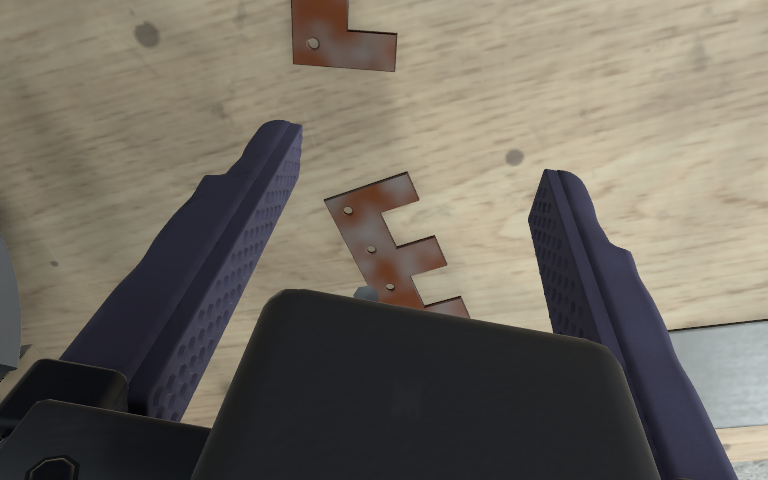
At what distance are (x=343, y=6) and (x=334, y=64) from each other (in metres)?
0.03

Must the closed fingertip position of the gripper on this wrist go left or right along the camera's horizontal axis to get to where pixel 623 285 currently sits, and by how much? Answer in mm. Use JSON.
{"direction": "right", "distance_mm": 38}

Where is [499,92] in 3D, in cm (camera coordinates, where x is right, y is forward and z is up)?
(5.3, 27.1, 6.8)

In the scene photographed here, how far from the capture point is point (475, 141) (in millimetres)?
285

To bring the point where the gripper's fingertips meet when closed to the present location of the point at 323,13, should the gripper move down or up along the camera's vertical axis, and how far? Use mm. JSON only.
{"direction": "up", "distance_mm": 80}

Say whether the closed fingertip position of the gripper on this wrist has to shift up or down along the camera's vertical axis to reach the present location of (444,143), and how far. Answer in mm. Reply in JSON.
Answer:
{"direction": "up", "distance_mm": 28}

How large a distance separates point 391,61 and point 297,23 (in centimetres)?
4.5

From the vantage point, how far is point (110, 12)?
0.878ft

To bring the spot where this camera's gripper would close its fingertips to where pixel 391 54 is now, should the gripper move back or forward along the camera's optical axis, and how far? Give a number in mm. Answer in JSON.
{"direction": "forward", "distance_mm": 97}

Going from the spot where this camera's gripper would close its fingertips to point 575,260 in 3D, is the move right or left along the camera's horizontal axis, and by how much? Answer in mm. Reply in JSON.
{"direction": "right", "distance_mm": 31}

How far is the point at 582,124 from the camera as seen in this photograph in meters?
0.28

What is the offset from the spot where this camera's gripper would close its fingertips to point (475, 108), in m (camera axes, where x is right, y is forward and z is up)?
(0.033, 0.109, 0.042)

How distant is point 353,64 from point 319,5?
29 mm

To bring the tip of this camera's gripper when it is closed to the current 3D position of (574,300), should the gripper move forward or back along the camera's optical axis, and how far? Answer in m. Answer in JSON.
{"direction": "back", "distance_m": 0.048}

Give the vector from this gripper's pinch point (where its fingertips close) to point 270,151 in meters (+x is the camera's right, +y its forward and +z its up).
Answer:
(-0.037, -0.023, 0.003)

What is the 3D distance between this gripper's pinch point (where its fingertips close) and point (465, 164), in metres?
0.13

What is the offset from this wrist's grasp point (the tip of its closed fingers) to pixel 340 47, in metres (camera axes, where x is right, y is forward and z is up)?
(-0.029, 0.097, 0.067)

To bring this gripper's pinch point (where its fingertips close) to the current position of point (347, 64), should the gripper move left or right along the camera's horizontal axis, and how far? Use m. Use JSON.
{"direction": "left", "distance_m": 0.026}

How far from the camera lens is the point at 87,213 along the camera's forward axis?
32.8 centimetres

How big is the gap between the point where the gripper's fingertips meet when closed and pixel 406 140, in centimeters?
12.4
